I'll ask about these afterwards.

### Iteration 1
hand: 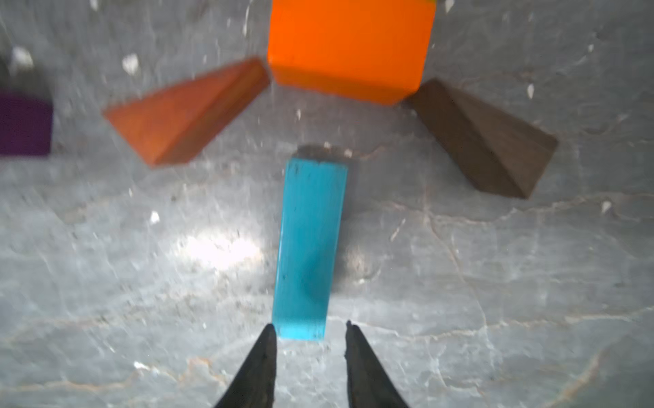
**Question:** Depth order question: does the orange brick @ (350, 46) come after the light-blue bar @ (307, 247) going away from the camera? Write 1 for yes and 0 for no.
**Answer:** 0

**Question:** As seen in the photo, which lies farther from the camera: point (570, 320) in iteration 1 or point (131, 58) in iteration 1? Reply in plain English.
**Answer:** Point (570, 320) in iteration 1 is the farther one.


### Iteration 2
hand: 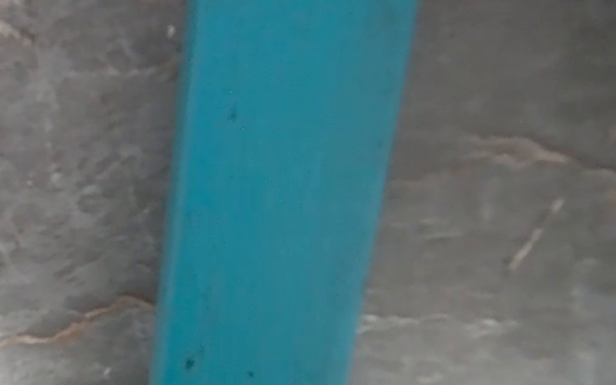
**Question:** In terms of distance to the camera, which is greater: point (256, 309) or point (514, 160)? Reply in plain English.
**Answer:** Point (514, 160) lies farther out.

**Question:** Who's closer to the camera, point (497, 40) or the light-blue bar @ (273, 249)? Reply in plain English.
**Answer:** It's the light-blue bar @ (273, 249).

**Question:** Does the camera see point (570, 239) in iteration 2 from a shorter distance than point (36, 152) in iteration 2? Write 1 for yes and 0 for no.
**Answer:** 0


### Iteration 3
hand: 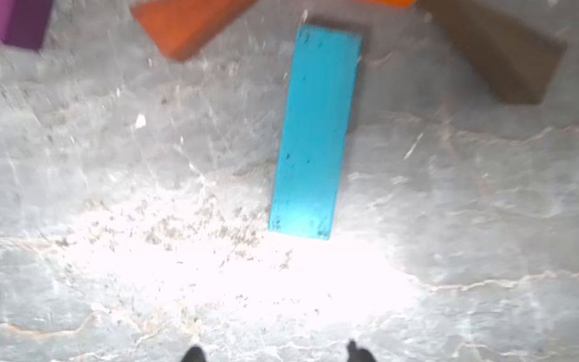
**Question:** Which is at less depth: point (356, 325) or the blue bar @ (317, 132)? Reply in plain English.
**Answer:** It looks like the blue bar @ (317, 132) is nearer.

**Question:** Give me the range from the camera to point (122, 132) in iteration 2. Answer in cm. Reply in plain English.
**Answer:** That's 8.2 centimetres.


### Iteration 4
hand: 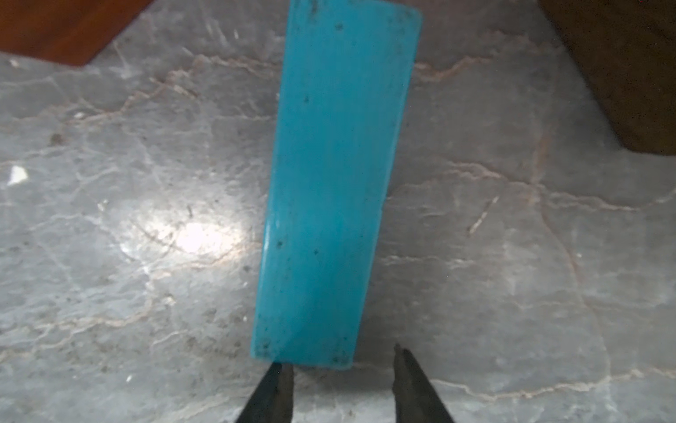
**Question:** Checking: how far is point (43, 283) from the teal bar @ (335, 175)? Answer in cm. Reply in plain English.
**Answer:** Close to 9.4 centimetres.

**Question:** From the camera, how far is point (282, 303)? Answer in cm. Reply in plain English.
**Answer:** Roughly 8.2 centimetres from the viewpoint.

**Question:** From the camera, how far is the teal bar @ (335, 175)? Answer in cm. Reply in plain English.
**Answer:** 7.2 centimetres, roughly.


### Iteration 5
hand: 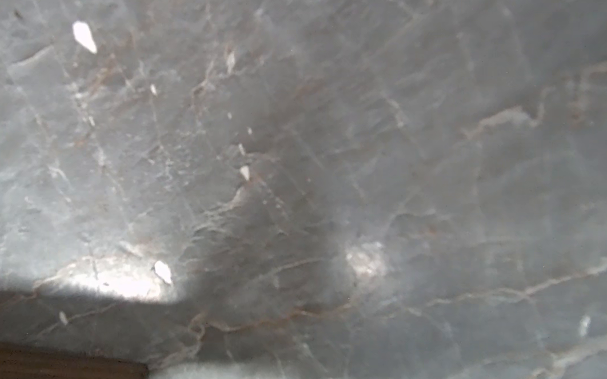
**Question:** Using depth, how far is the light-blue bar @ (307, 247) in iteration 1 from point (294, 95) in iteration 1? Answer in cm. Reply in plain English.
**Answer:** I'd say 7.1 centimetres.

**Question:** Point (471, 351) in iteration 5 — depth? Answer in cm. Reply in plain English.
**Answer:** It's 11.2 centimetres away.

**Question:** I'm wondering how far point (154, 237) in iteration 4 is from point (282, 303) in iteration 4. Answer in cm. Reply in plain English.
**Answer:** About 4.3 centimetres.

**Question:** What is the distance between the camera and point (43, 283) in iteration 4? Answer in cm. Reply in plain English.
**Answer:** 9.3 centimetres.

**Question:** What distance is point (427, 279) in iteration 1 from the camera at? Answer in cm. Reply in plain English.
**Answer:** Somewhere near 13.6 centimetres.

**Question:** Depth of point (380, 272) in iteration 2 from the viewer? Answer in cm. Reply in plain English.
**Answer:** I'd say 9.9 centimetres.

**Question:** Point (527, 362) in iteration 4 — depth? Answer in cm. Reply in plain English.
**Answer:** It's 11.0 centimetres away.

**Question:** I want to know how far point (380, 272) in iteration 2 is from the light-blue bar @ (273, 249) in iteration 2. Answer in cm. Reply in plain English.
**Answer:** roughly 2.9 centimetres

